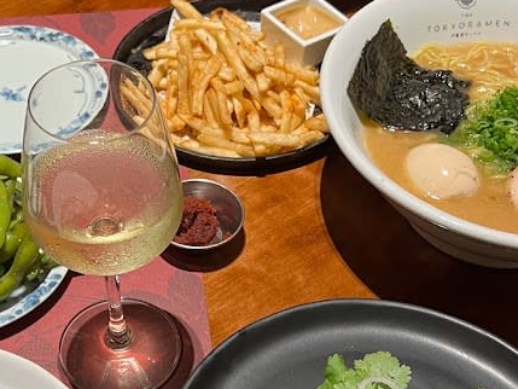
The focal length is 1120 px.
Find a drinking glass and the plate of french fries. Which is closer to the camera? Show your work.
Drinking glass: at (104, 214), depth ≈ 63.2 cm
Plate of french fries: at (227, 87), depth ≈ 80.8 cm
Comparison: 63.2 < 80.8
Closer to the camera: drinking glass
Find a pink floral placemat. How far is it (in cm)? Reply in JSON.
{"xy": [75, 290], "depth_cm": 74.2}
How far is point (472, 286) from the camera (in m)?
0.741
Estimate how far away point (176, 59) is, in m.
0.839
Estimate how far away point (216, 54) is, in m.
0.827
